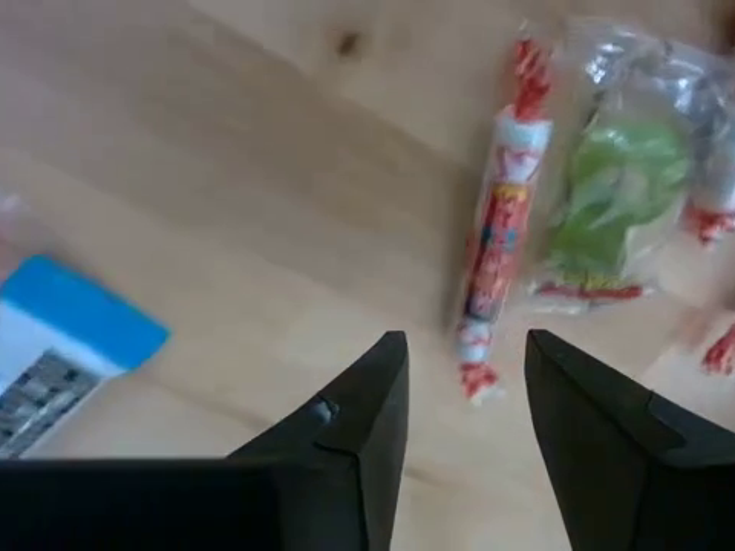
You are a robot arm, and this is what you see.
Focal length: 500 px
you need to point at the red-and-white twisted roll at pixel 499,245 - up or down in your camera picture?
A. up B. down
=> A
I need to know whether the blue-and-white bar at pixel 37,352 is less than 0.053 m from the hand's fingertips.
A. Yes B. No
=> B
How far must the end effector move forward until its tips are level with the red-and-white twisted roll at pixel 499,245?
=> 0.018 m
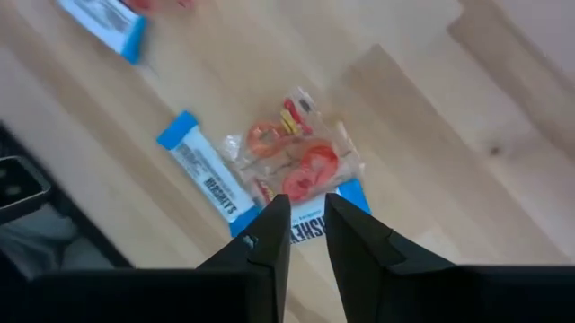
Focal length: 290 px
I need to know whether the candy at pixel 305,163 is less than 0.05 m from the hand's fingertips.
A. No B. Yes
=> A
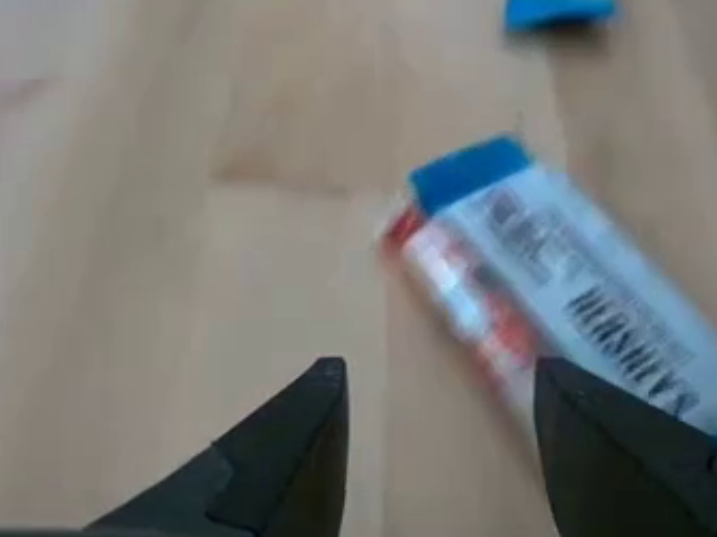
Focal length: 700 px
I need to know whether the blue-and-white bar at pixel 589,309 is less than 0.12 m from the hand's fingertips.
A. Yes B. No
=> A
